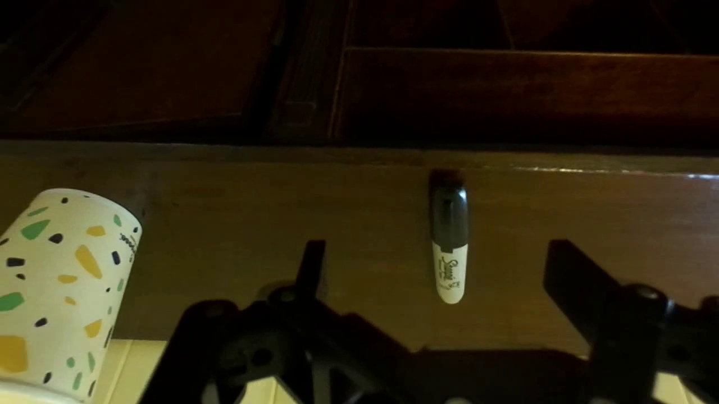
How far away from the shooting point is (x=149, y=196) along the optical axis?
24.6 cm

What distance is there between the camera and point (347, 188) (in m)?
0.23

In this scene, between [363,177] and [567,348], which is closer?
[363,177]

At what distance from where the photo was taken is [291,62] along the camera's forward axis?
0.29 metres

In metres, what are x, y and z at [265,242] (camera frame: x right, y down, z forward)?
(-0.066, 0.026, 0.282)

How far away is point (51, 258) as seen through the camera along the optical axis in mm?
212

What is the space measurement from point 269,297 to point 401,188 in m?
0.13

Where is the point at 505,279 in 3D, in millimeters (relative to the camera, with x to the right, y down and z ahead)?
(108, 57, 308)

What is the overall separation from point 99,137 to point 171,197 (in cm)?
4.9

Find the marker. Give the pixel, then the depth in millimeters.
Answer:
(449, 275), 276 millimeters

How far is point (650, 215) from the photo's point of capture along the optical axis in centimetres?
23.5

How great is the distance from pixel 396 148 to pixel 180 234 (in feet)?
0.54

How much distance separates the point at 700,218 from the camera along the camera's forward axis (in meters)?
0.24

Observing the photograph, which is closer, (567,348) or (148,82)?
(148,82)

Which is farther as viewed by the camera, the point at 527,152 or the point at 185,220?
the point at 185,220

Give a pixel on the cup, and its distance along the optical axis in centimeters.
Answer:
(62, 280), 20.9 centimeters

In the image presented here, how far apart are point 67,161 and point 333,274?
183 mm

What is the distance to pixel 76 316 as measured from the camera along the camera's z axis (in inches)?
8.19

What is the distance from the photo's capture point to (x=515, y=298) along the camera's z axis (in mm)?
334
